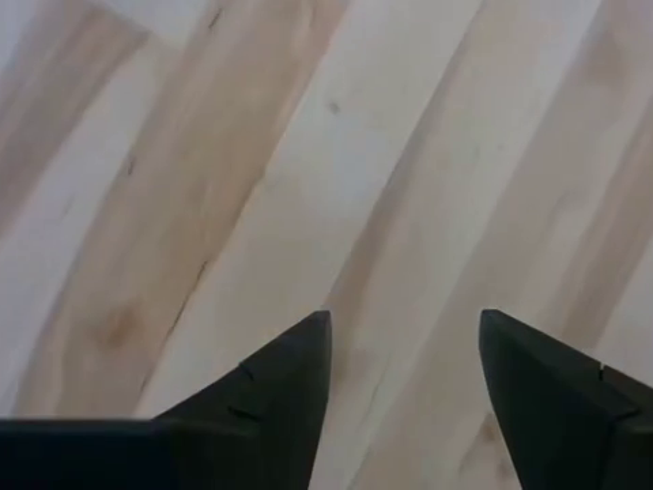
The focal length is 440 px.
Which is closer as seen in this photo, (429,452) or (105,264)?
(105,264)

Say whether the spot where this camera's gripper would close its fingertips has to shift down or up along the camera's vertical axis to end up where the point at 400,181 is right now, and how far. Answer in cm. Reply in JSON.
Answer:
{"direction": "up", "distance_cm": 4.5}

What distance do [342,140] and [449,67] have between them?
0.05m

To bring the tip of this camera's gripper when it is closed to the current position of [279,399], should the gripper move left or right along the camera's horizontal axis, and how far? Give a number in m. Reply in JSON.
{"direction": "left", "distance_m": 0.028}

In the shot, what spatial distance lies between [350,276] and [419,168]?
2.05 inches

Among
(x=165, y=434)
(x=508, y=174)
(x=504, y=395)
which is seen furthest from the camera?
(x=508, y=174)

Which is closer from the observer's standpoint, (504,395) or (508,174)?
(504,395)

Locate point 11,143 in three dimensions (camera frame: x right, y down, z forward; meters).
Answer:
(-0.104, -0.034, 0.157)

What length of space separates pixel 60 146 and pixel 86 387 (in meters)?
0.09

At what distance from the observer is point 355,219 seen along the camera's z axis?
0.573ft

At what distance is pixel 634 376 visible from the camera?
202 millimetres

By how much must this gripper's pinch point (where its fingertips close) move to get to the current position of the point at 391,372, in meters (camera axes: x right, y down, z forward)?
(0.007, 0.034, 0.077)

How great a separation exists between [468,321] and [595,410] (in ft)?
0.43

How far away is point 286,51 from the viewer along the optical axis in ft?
0.54

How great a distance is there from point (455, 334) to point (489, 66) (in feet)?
0.37

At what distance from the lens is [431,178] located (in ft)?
0.58

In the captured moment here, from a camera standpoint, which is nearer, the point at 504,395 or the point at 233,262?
the point at 504,395

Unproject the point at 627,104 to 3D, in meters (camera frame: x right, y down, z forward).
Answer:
(0.135, -0.063, 0.184)

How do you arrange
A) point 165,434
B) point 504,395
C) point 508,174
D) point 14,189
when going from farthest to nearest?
point 508,174 > point 14,189 > point 504,395 > point 165,434

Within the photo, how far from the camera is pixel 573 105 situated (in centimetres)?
18.1

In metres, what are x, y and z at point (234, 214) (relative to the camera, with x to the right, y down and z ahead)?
(-0.034, -0.011, 0.169)

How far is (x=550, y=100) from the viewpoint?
0.18 metres

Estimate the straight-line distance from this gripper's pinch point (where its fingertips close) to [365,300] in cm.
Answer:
7.2

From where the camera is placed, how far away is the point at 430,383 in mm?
188

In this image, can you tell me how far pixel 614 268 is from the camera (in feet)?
0.63

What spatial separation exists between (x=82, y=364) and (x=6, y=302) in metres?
0.03

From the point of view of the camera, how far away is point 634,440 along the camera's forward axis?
5.1cm
